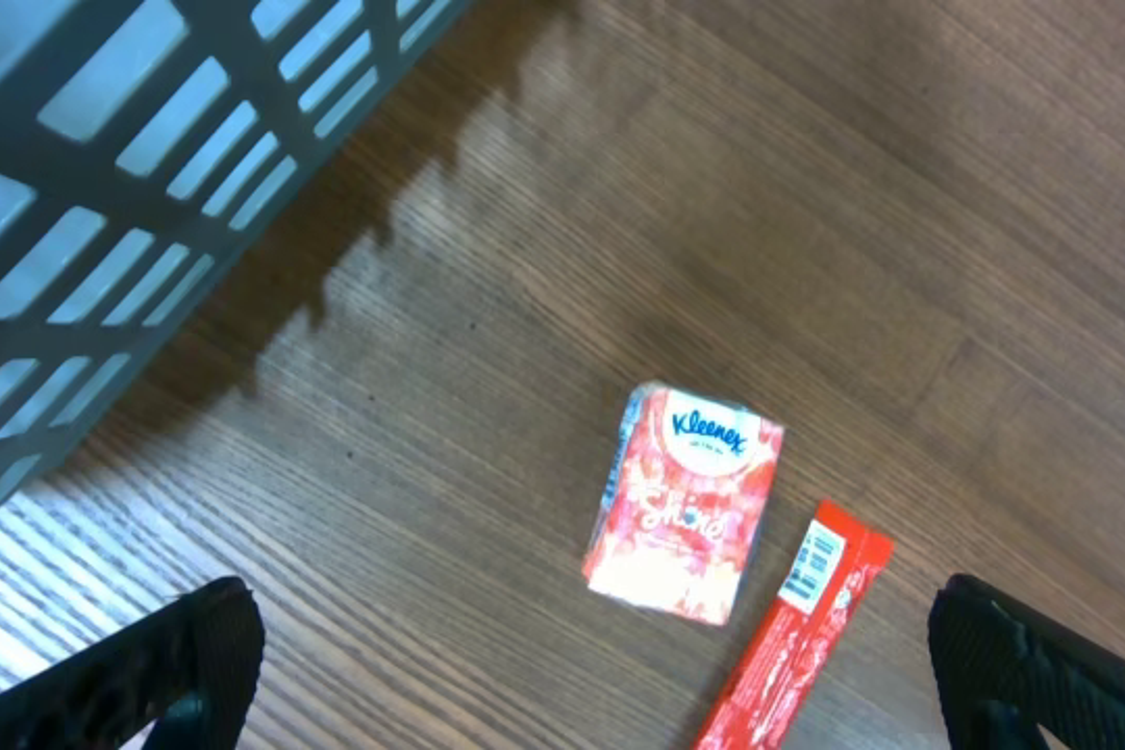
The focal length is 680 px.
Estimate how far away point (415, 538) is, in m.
0.250
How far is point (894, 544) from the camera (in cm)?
27.5
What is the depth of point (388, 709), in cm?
24.7
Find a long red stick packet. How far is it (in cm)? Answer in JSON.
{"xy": [840, 561], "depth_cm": 27.0}
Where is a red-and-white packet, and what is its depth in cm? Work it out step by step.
Pixel: (696, 455)
Endpoints: (654, 607), (711, 400)
Apparent size = √((711 - 654)² + (607 - 400)²) = 215 px
Physical size ≈ 7.4 cm
Depth = focal length × physical size / apparent size = 680 × 7.4 / 215 = 23.4 cm
